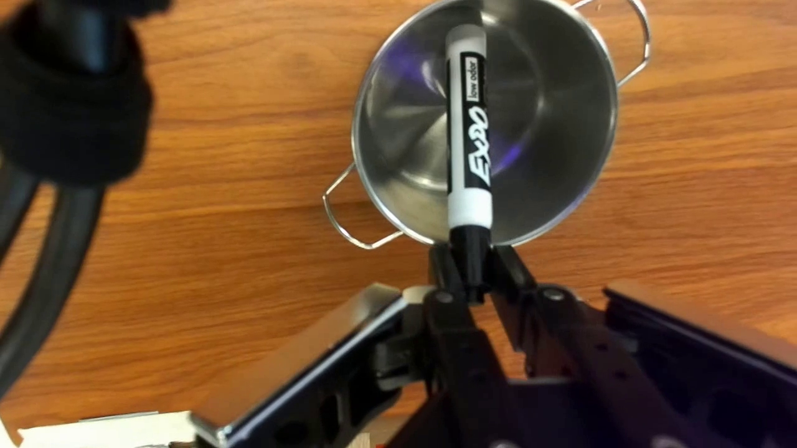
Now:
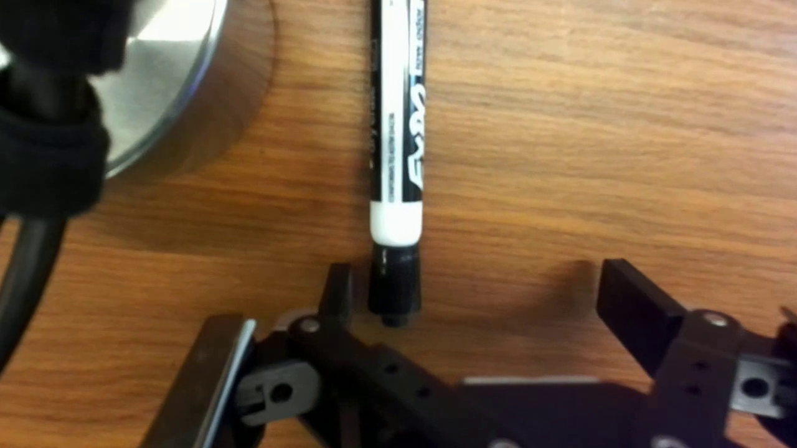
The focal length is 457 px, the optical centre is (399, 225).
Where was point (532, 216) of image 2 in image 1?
[702, 166]
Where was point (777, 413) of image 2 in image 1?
on the gripper
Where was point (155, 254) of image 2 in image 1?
hidden
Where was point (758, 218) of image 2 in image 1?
out of view
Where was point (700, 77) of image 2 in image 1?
out of view
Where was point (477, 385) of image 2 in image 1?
on the gripper
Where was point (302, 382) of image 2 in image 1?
on the gripper
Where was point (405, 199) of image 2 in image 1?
moved
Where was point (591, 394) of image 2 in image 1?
on the gripper
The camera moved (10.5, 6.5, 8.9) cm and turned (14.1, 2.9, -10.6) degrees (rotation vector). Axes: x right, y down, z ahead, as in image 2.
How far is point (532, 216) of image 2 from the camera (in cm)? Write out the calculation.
Same point in image 1: (702, 166)
Lens distortion: small
Without the rotation = (702, 166) rotated by (-14.1, -2.9, 10.6) degrees = (669, 332)
Disparity in x = 669 - 532 = 137 px
Pixels from centre = 669 - 399 = 270 px
Depth = (focal length · move right - pixels from centre · move ahead) / disparity = (457 · 10.5 - 270 · 8.9) / 137 = (4798.5 - 2403) / 137 = 2395.5 / 137 = 17.5 cm
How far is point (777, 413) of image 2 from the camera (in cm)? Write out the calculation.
Same point in image 1: it moves with the camera, so can't triangulate
Depth ≈ 11.3 cm
